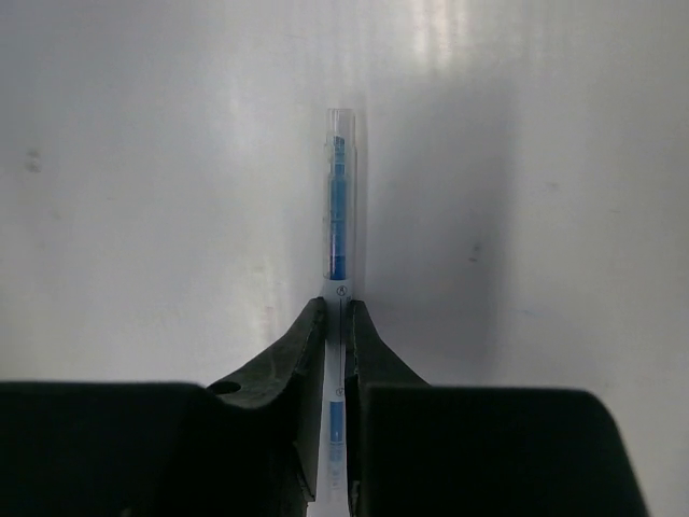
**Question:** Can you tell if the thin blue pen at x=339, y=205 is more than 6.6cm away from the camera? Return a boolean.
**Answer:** True

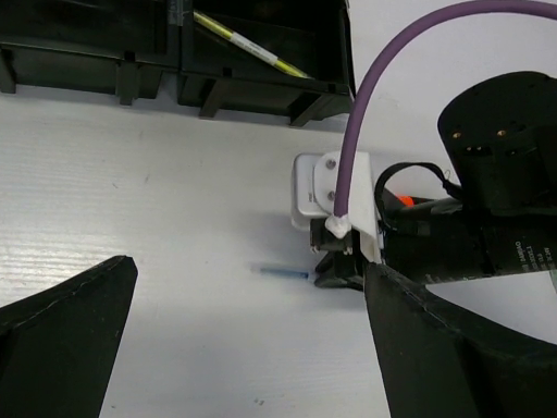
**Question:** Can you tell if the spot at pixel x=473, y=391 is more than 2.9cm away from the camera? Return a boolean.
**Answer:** True

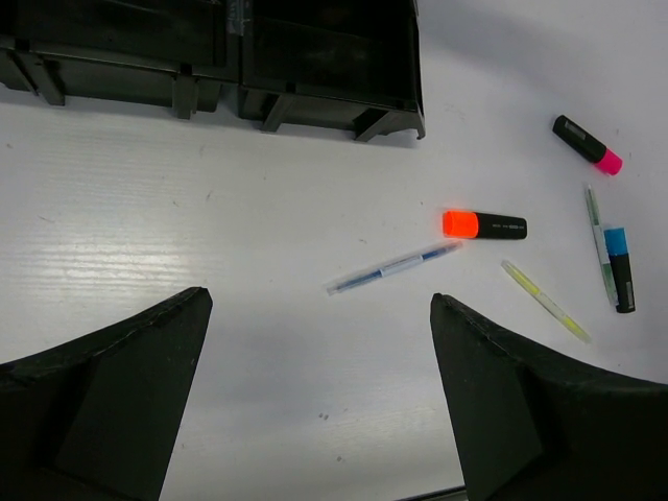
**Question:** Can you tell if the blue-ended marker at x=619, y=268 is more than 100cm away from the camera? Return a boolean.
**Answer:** False

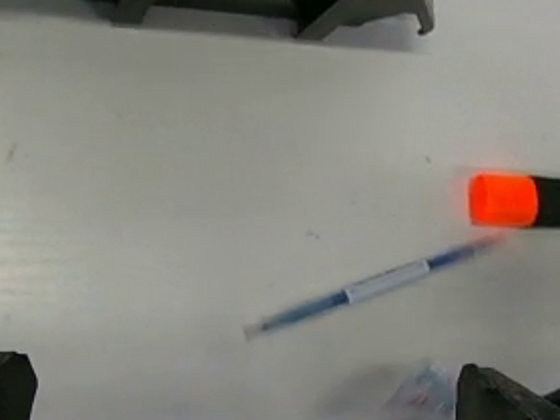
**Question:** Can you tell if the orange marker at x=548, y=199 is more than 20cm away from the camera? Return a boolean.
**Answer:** True

